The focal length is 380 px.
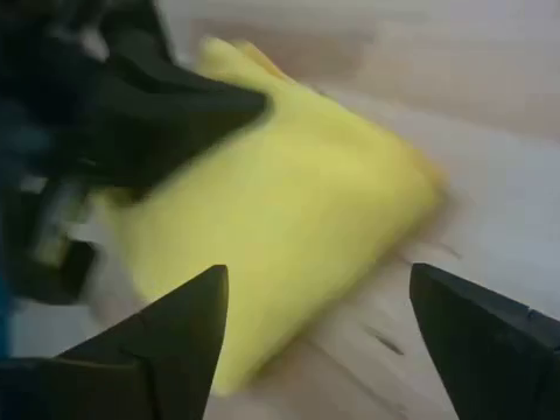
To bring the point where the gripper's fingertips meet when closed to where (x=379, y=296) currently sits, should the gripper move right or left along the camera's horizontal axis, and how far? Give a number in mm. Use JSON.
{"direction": "right", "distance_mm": 23}

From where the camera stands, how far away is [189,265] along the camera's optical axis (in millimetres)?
162

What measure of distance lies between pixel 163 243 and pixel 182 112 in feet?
0.195

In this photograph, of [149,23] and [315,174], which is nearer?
[315,174]

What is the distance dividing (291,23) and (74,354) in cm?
20.4

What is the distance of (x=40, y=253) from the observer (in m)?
0.132

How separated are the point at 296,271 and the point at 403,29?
11.6 centimetres

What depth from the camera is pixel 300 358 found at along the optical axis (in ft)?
0.464

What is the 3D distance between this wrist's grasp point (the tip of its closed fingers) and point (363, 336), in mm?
37

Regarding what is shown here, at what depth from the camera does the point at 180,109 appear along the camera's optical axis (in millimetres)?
167

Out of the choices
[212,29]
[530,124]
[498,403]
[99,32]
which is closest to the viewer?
[498,403]

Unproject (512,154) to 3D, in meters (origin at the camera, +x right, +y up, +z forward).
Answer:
(0.076, 0.018, 0.122)

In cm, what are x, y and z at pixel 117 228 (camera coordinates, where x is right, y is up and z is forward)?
(-8.3, -0.9, 19.3)

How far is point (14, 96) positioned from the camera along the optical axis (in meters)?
0.159

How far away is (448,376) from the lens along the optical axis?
3.38 inches

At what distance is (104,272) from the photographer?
238 millimetres

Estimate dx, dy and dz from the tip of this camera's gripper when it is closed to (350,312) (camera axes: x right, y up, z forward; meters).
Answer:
(0.014, -0.018, 0.027)

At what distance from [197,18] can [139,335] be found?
27.4cm

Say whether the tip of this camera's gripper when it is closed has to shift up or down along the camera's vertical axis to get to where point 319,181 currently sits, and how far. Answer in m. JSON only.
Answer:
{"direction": "up", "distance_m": 0.030}

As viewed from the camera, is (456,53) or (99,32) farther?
(99,32)

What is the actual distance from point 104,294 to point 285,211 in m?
0.147

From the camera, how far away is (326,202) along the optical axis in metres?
0.137

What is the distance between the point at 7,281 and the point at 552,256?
7.04 inches

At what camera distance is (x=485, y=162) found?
12.6 centimetres

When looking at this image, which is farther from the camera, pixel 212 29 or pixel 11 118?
pixel 212 29

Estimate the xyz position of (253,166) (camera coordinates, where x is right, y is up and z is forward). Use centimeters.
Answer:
(-1.1, 1.9, 16.4)

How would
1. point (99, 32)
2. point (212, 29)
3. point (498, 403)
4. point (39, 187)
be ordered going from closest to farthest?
1. point (498, 403)
2. point (39, 187)
3. point (99, 32)
4. point (212, 29)
